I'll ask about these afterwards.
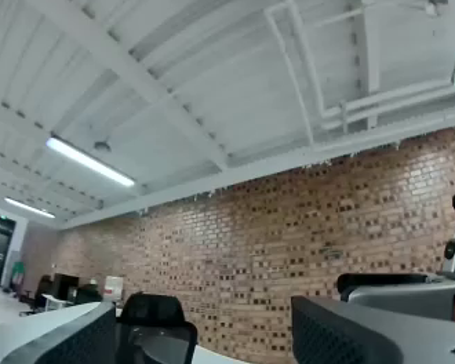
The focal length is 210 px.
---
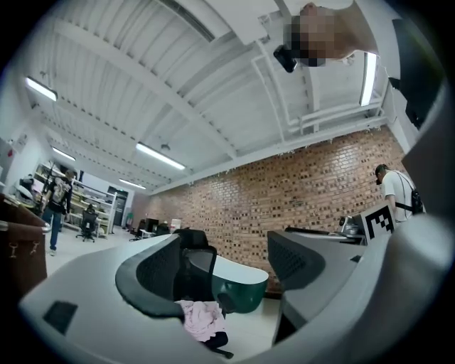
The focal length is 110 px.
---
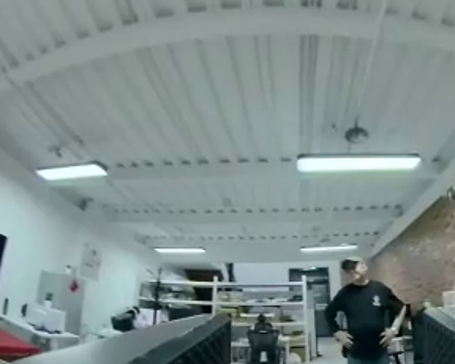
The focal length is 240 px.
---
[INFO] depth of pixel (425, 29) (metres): 1.02
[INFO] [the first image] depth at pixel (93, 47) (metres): 1.24
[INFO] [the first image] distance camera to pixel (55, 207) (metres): 4.35
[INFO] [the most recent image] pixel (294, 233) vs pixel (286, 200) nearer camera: pixel (286, 200)
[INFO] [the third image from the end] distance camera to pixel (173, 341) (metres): 0.96
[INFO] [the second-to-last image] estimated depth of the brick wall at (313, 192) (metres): 1.36
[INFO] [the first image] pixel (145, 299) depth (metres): 1.00
